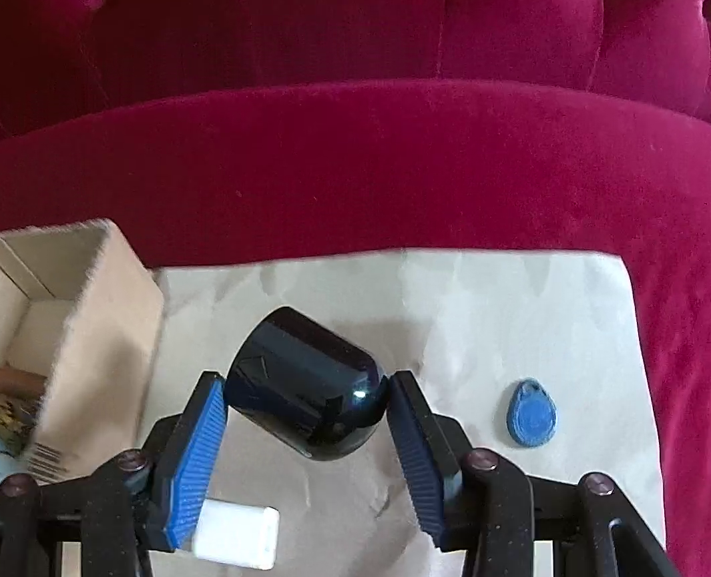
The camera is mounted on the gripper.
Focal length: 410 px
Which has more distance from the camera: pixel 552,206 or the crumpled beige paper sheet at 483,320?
Pixel 552,206

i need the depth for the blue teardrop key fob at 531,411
177 mm

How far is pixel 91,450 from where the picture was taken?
134 mm

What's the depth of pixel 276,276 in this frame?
216 mm

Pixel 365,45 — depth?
339 mm

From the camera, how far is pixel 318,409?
102 mm

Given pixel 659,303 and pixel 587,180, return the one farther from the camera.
Pixel 587,180

